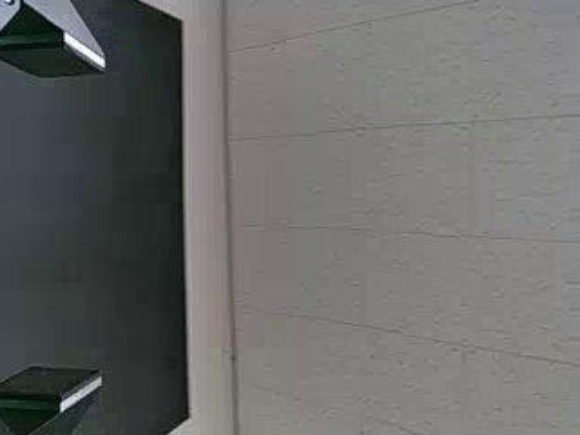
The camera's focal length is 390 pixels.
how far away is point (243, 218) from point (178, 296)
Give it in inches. 14.0 inches.
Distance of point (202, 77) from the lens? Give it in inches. 49.0 inches.
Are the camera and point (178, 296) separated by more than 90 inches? Nope.
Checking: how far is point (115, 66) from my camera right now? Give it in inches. 36.3 inches.
